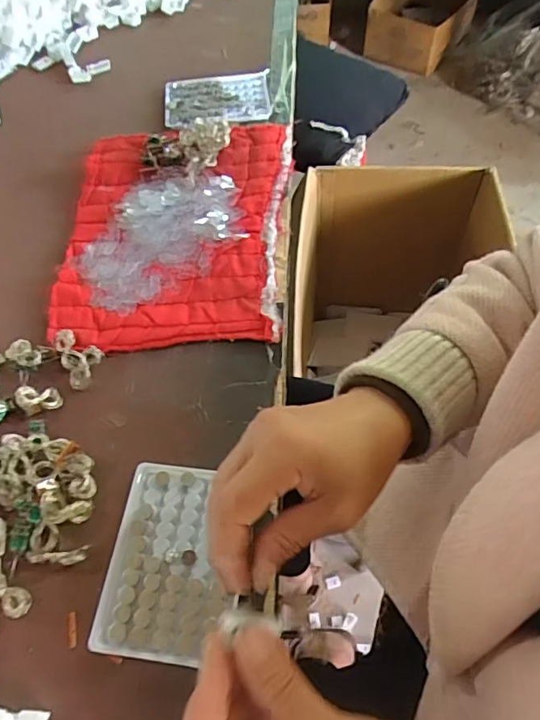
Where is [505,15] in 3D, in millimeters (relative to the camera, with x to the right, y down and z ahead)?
(826, -1206, 1808)

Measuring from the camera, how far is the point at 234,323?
1.527 feet

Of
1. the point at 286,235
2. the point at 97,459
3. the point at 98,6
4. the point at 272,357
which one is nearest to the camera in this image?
the point at 97,459

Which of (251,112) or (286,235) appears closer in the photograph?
(286,235)

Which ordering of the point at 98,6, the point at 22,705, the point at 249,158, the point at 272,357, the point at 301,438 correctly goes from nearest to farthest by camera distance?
the point at 301,438, the point at 22,705, the point at 272,357, the point at 249,158, the point at 98,6

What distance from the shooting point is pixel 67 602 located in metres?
0.357

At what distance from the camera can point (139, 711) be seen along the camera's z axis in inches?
12.77

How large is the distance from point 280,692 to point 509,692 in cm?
10.3

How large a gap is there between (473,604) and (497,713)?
0.048 m

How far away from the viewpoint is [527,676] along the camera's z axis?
217mm

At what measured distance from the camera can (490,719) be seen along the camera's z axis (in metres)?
0.232

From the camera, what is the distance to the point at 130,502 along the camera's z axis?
15.34 inches

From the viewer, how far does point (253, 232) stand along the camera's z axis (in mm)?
526

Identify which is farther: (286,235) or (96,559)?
(286,235)

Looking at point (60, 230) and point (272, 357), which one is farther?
point (60, 230)

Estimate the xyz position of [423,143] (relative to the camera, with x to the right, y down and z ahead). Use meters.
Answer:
(0.514, -0.724, 1.718)

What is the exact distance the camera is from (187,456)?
0.405 meters

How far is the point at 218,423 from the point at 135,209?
263 mm

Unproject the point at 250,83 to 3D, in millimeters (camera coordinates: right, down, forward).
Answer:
(-26, -357, 665)

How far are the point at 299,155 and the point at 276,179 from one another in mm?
390

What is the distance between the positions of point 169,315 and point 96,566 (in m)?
0.220

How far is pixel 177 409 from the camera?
0.431 m

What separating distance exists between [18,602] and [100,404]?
15.8 cm
